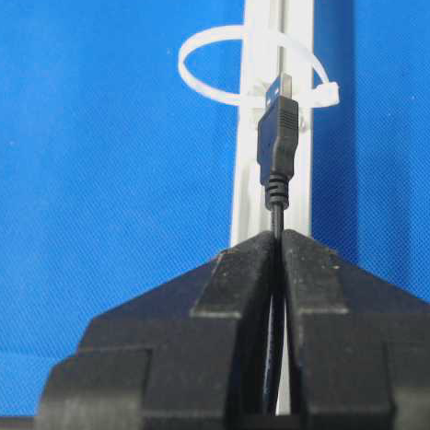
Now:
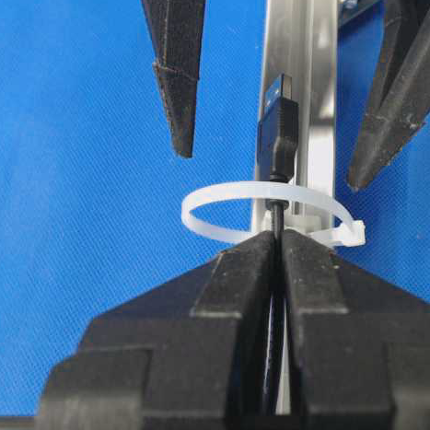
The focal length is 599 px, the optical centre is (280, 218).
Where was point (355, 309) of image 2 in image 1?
on the gripper
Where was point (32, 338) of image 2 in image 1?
[54, 200]
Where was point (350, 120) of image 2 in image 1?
[329, 19]
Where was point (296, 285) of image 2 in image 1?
on the gripper
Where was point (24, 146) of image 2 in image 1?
[39, 44]
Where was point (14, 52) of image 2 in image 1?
out of view
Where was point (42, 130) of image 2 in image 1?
[55, 30]
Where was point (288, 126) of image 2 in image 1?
moved
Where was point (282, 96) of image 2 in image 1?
moved
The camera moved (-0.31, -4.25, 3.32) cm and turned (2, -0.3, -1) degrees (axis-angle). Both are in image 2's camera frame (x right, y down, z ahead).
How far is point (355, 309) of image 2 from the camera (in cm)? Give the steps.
Same point in image 1: it moves with the camera, so can't triangulate
Depth ≈ 9.8 cm
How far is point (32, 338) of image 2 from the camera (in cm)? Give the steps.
Same point in image 1: (54, 200)
Lens distortion: small
Corrected for the turn = (54, 200) rotated by (-2, 0.3, 1) degrees = (58, 217)
Parallax in y = 217 - 338 = -121 px
Pixels from centre = 217 - 218 = -1 px
Depth = (focal length * move down - pixels from centre * move ahead) / parallax = (599 * (-4.25) - (-1) * 3.32) / (-121) = (-2545.75 - (-3.32)) / (-121) = -2542.43 / (-121) = 21.0 cm
